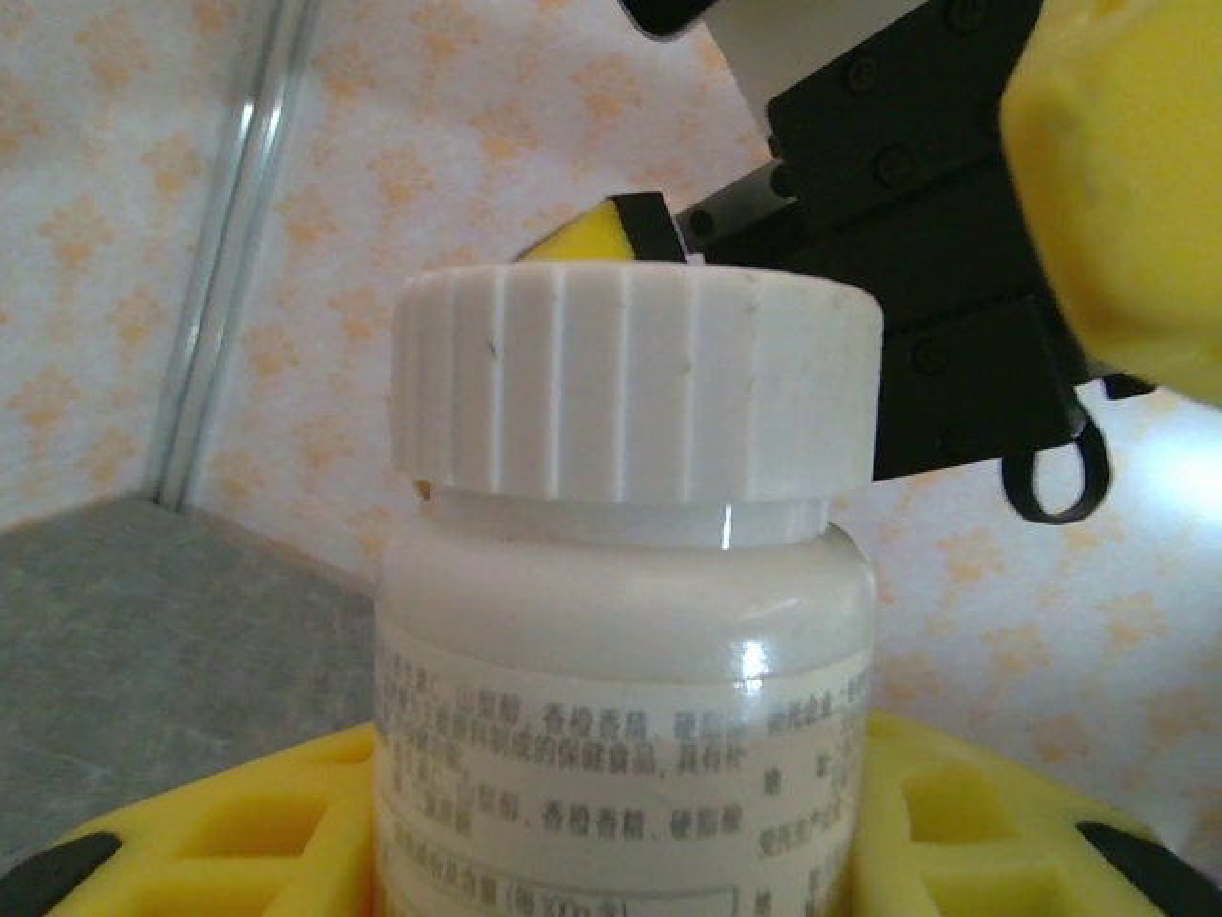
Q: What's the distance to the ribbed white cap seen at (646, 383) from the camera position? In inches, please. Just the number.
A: 1.8
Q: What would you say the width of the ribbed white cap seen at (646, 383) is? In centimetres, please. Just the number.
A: 1.5
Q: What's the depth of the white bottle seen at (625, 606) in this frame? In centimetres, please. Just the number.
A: 4.7
